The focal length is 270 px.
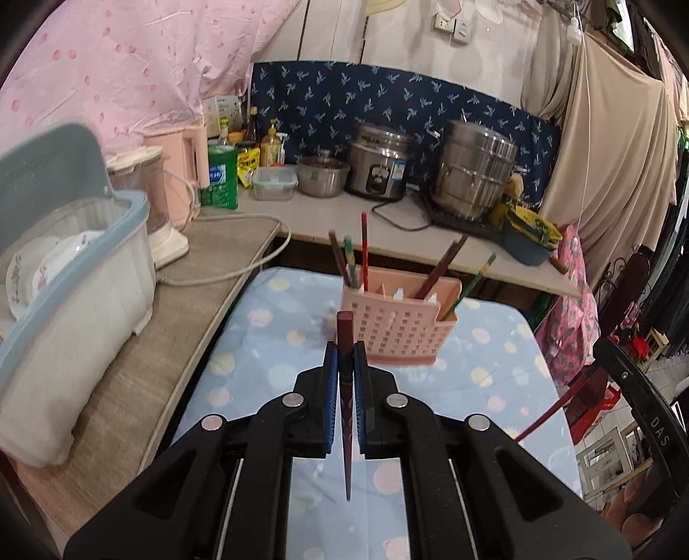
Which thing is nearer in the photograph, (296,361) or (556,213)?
(296,361)

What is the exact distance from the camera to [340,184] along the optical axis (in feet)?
2.912

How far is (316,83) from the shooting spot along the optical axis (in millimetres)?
905

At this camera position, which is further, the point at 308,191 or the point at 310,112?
the point at 310,112

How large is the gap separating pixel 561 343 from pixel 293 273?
42.48 inches

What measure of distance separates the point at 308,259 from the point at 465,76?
1.124m

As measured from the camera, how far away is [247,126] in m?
0.917

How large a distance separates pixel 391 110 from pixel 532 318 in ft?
3.545

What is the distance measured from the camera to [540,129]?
834 millimetres

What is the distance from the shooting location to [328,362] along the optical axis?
0.104 meters

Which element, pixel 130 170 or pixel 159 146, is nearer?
pixel 130 170

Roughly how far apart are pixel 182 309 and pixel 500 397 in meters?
0.577

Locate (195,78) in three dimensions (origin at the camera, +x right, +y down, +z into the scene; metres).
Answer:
(-0.503, -0.674, 0.586)

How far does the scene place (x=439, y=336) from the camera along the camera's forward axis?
0.405 meters

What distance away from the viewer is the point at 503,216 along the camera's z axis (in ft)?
2.916

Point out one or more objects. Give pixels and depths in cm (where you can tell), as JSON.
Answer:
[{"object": "dark red chopstick", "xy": [345, 405]}, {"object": "pink utensil basket", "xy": [396, 331], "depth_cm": 39.1}]

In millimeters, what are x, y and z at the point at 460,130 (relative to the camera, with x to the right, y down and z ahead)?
(369, -477, 697)

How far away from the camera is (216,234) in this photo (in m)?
0.566
